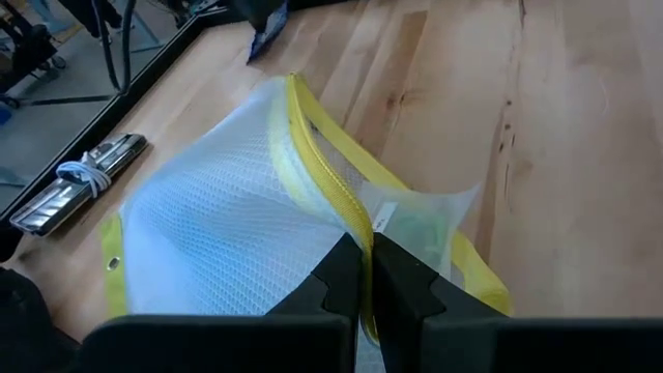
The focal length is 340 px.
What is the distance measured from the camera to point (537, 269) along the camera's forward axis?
18.8 cm

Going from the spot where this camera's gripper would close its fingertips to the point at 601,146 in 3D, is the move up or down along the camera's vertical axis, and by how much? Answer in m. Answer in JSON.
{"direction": "up", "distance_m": 0.047}

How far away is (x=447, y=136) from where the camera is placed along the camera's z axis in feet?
0.884

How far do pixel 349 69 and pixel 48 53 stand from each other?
387.4 cm

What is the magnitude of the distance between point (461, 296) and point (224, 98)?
0.418m

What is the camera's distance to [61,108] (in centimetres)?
279.3

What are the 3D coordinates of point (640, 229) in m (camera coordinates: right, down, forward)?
(0.170, 0.022, 0.184)

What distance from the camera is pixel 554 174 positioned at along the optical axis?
0.720 ft

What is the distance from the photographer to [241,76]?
0.447 m

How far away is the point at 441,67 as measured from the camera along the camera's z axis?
12.77 inches

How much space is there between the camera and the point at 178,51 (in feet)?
1.857

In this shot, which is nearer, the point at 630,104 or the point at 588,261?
the point at 588,261

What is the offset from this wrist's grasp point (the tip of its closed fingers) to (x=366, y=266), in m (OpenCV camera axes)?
(-0.001, 0.002, -0.018)

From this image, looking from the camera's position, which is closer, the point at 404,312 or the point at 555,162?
the point at 404,312

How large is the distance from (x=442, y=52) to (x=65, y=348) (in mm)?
405

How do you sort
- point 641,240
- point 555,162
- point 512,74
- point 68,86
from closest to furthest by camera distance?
1. point 641,240
2. point 555,162
3. point 512,74
4. point 68,86

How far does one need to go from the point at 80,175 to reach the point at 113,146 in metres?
0.053

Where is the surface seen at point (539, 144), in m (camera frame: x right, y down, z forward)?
(0.146, -0.032, 0.237)

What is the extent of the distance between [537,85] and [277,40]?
1.137 feet

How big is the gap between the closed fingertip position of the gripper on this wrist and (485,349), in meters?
0.070

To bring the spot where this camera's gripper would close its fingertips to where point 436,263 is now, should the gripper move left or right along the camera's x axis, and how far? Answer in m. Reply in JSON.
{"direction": "right", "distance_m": 0.052}

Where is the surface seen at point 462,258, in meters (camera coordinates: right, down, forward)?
(0.077, 0.041, 0.200)

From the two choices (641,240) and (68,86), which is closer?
(641,240)

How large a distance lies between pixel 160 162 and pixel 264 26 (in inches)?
7.53

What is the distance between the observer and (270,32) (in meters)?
0.476

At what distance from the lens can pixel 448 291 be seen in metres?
0.067

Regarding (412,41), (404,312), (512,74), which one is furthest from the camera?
(412,41)
